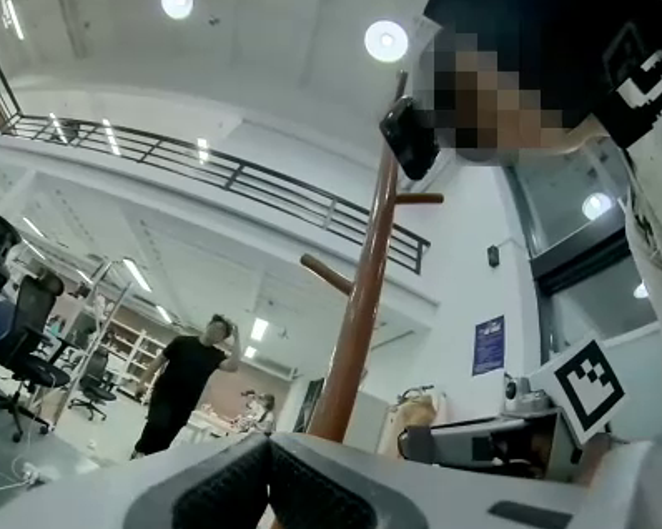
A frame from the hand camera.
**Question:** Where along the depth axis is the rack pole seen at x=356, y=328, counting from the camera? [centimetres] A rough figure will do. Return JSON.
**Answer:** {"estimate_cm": 24}

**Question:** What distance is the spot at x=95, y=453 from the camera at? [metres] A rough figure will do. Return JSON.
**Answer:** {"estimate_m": 1.42}

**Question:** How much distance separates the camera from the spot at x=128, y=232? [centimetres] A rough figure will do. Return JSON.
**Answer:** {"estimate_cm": 292}

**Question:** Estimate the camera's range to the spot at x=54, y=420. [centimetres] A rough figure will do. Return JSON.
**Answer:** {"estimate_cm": 124}

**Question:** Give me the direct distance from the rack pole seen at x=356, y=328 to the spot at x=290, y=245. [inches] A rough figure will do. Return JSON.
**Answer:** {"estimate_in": 96}

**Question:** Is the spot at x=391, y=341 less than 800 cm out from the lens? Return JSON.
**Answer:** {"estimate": true}

